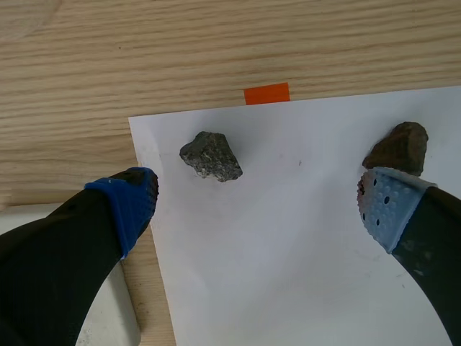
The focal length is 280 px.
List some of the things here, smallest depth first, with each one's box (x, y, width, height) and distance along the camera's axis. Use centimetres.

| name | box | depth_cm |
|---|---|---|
| gray rock | [362, 122, 67, 55] | 11.7 |
| gray rock | [179, 131, 64, 51] | 12.1 |
| orange tape piece | [244, 83, 46, 22] | 12.8 |
| white paper sheet | [130, 87, 331, 259] | 15.7 |
| white plastic object | [0, 204, 140, 142] | 16.4 |

